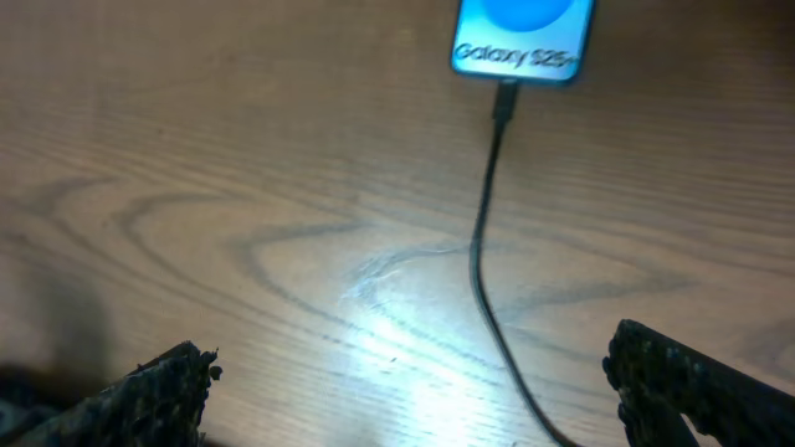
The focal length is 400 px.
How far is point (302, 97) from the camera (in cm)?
27.7
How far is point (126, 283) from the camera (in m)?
0.328
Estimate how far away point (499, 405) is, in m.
0.259
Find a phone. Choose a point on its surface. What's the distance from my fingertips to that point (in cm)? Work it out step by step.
Where the fingertips would meet: pixel (392, 369), depth ≈ 9.5 cm
Phone: pixel (519, 36), depth ≈ 23.2 cm
Forward = object depth − fingertip depth = 23.2 − 9.5 = 13.7 cm
Right of the fingertips ≈ 7.3 cm
Down from the fingertips ≈ -14.2 cm
Total distance = √(forward² + right² + down²) = √(13.7² + 7.3² + (-14.2)²) = 21.0 cm
